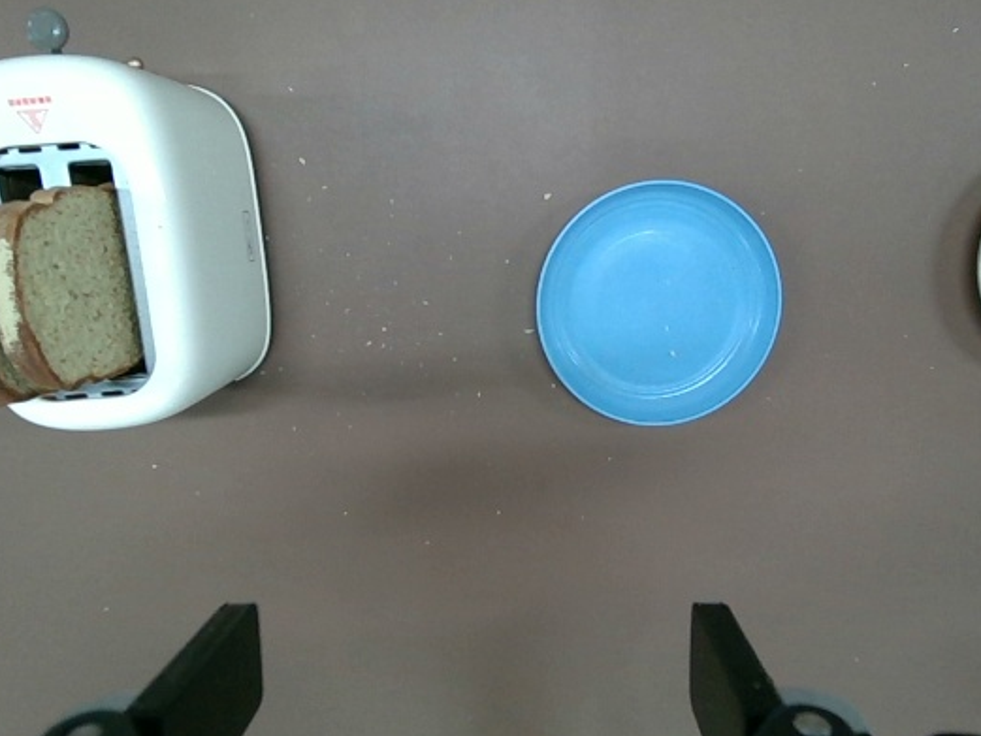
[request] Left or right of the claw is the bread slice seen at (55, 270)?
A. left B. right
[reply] A
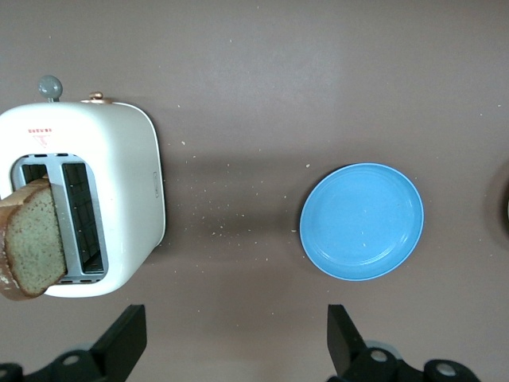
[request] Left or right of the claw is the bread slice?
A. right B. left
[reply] B
